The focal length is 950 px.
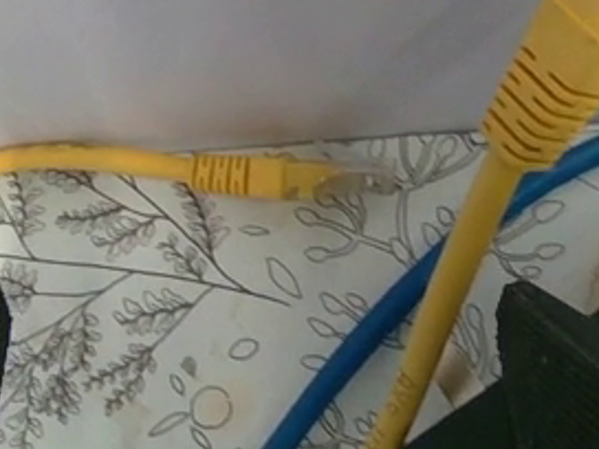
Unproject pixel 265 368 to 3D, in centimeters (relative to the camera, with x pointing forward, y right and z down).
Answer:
(19.8, -0.7, 3.0)

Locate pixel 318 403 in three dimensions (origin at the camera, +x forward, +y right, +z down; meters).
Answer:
(0.185, 0.003, 0.034)

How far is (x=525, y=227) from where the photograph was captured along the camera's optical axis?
191 millimetres

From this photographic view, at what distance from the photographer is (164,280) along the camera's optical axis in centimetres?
21.2

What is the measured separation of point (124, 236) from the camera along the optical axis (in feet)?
0.718

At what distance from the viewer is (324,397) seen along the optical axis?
186 millimetres

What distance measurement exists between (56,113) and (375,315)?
0.265ft

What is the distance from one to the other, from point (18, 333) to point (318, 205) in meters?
0.076

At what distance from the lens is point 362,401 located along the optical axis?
19.0 cm

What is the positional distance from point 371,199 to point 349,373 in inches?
1.53

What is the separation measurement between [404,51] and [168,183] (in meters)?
0.073

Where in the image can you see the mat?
[104, 263]

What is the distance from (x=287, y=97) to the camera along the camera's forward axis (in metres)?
0.190

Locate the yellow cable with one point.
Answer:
[426, 357]

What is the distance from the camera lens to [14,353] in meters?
0.217

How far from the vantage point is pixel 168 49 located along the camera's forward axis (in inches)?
6.80
